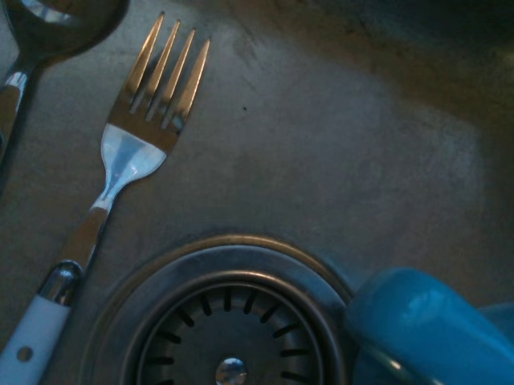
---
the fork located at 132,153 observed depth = 0.198 m
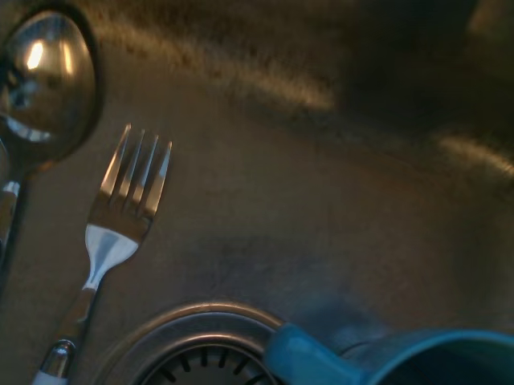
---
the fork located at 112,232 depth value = 0.237 m
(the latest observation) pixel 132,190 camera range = 0.239 m
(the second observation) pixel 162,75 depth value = 0.244 m
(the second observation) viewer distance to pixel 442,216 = 0.258 m
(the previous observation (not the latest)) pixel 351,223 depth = 0.210 m
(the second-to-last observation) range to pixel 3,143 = 0.190 m
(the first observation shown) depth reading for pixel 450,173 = 0.219 m
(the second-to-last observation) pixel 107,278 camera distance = 0.195 m
